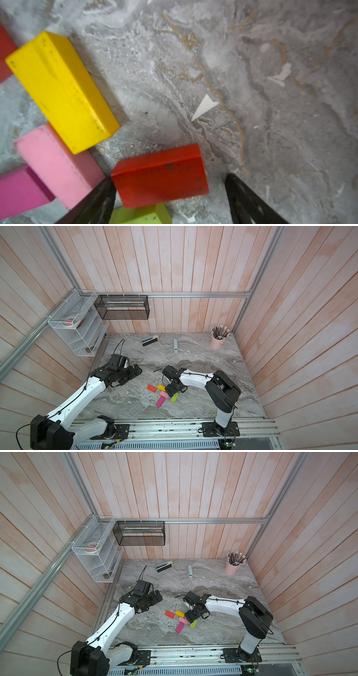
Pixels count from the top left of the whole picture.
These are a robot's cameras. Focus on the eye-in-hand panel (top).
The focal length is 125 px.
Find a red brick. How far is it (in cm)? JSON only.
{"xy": [160, 174], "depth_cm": 7.9}
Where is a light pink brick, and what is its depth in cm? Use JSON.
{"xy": [55, 167], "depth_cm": 8.1}
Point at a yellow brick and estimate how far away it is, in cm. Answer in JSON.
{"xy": [60, 90], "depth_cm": 6.9}
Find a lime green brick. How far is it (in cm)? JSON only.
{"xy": [139, 215], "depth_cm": 9.1}
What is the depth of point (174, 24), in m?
0.07
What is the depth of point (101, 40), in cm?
7.4
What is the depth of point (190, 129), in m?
0.09
